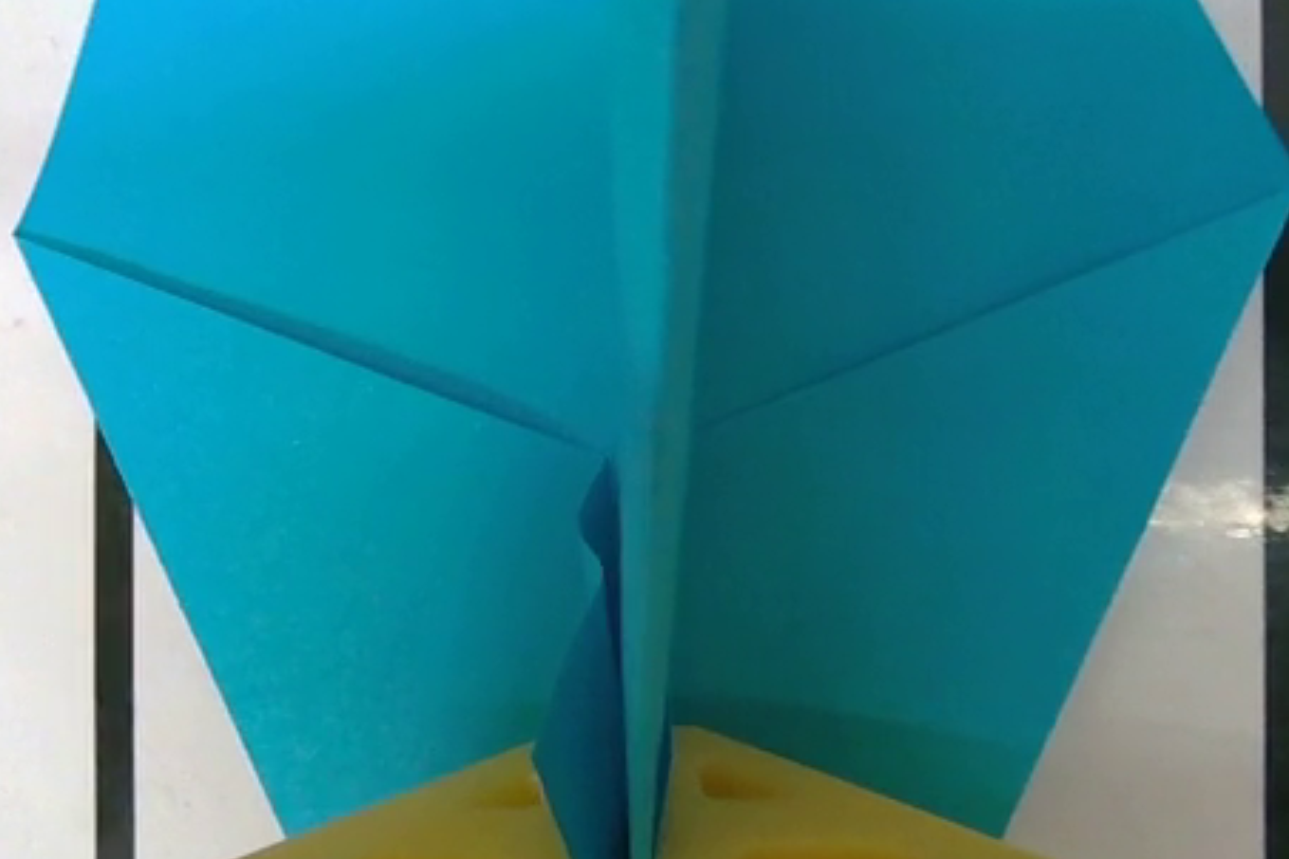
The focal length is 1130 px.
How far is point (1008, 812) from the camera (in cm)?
8.9
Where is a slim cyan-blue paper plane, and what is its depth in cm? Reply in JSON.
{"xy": [755, 169], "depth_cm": 9.1}
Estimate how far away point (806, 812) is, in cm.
7.3
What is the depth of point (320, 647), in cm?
9.7
